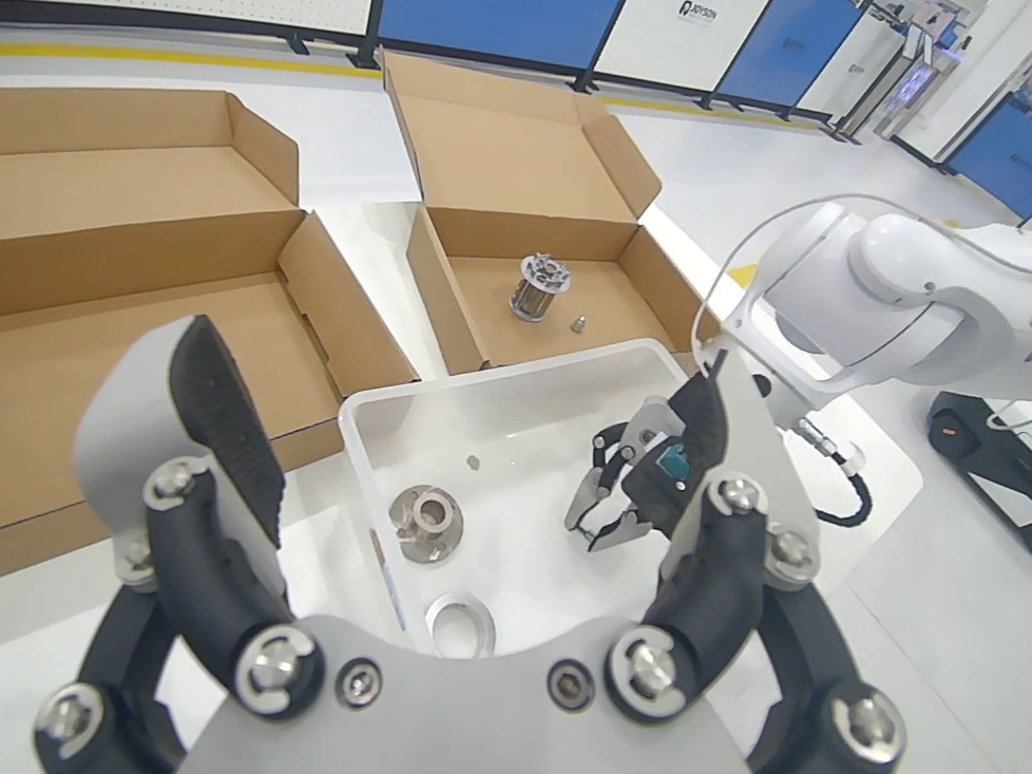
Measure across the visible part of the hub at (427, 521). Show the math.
Real size: about 5.8 cm
Edges: (416, 486), (441, 562)
Size in the image = sqrt((441 - 416)^2 + (562 - 486)^2) = 80 px
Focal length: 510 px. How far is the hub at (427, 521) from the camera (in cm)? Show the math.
Depth = focal length * real size / size in the image = 510 * 5.8 / 80 = 37.0 cm
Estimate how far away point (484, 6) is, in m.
2.168
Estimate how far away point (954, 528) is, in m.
1.333
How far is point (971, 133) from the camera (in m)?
3.585
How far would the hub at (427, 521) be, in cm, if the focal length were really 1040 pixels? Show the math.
Depth = focal length * real size / size in the image = 1040 * 5.8 / 80 = 75.4 cm
